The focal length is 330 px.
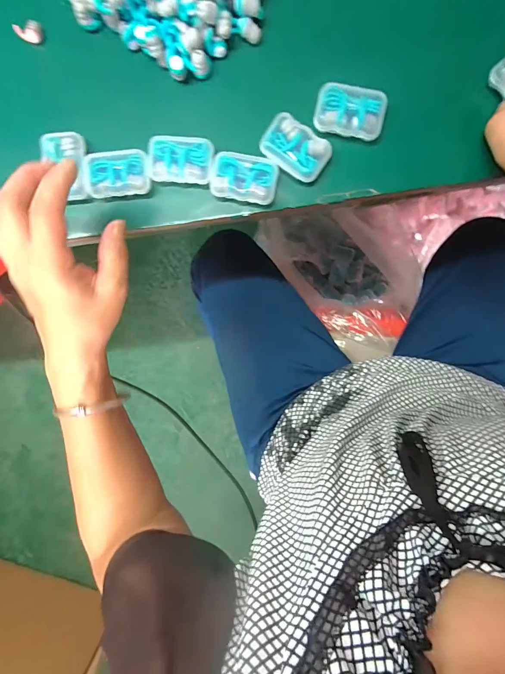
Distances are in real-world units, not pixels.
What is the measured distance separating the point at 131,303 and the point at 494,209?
1.065 metres

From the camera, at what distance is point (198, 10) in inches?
9.99

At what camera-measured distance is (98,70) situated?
37.8cm

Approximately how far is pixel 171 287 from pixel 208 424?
46.9 centimetres

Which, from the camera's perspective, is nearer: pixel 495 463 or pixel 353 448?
pixel 495 463

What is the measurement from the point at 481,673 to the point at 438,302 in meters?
0.453

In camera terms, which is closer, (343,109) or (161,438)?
(343,109)

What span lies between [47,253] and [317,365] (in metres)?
0.362

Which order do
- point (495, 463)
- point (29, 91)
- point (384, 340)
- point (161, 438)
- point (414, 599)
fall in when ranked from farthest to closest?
point (161, 438)
point (384, 340)
point (29, 91)
point (495, 463)
point (414, 599)

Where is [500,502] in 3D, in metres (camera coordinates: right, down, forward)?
(0.160, 0.107, 0.212)

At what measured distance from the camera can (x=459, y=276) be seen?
505mm

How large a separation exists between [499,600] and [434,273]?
1.629 ft

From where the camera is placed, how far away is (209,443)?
3.560ft

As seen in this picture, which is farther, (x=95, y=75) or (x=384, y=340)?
(x=384, y=340)

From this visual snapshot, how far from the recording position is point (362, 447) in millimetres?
292

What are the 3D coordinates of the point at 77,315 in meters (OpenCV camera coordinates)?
(-0.123, -0.015, 0.230)

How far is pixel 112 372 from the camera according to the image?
3.302ft

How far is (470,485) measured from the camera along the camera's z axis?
22.8cm

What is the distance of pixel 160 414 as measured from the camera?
1.095 m

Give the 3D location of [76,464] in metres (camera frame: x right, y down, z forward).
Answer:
(-0.151, 0.108, 0.279)

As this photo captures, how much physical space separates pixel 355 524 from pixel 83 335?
9.28 inches

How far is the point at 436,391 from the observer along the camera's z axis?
0.355 meters

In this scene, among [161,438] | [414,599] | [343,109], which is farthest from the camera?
[161,438]
